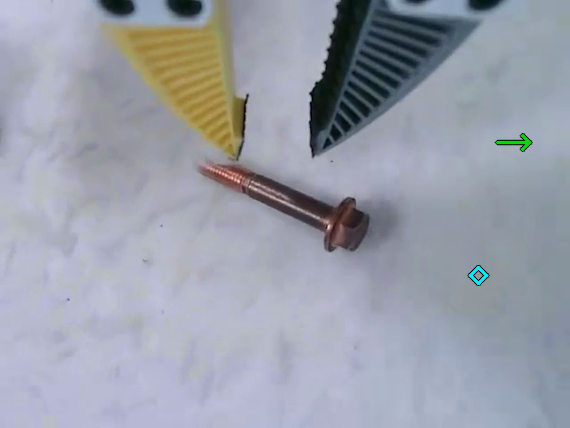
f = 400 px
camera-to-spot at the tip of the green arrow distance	13.4 cm
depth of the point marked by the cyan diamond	13.7 cm
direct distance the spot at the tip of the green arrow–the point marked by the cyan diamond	4.7 cm
